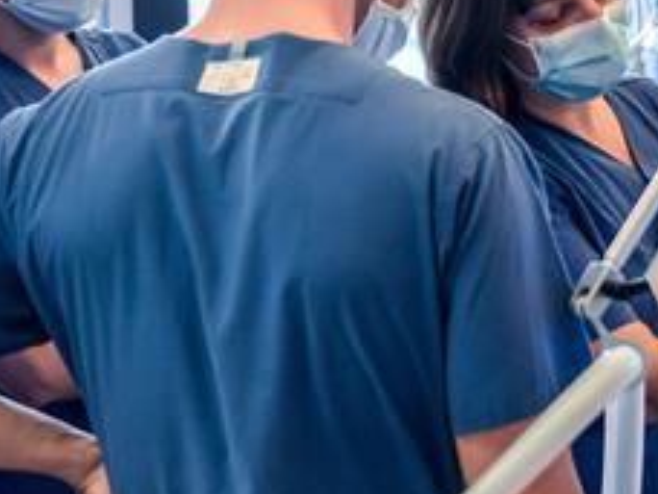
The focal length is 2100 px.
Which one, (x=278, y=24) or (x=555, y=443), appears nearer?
(x=555, y=443)

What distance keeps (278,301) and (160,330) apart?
4.2 inches

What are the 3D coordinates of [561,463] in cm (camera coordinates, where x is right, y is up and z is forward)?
(16, -15, 148)

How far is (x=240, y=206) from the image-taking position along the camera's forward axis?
146 centimetres

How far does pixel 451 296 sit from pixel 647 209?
0.48ft

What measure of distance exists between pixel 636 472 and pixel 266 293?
29 cm

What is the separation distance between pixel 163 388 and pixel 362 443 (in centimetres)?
15

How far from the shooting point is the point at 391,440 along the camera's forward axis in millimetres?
1473

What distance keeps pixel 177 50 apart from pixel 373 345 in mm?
263

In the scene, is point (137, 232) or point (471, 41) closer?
point (137, 232)

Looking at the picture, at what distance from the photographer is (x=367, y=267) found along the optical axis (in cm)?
142

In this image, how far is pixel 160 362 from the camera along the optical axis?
1.50 meters

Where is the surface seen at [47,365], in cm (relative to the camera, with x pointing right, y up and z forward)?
(-25, -11, 190)

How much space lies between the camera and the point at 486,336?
56.0 inches

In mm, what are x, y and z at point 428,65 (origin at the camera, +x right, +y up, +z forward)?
(104, 191, 2193)

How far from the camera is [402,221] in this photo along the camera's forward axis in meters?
1.42

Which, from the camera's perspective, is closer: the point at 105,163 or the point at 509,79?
the point at 105,163

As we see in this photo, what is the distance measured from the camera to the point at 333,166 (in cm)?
143

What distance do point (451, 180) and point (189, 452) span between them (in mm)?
279

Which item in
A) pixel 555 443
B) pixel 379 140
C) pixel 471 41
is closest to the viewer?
pixel 555 443

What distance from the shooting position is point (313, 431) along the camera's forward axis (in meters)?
1.46

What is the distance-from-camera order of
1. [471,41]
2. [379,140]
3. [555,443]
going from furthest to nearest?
[471,41]
[379,140]
[555,443]

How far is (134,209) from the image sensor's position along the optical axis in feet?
4.89
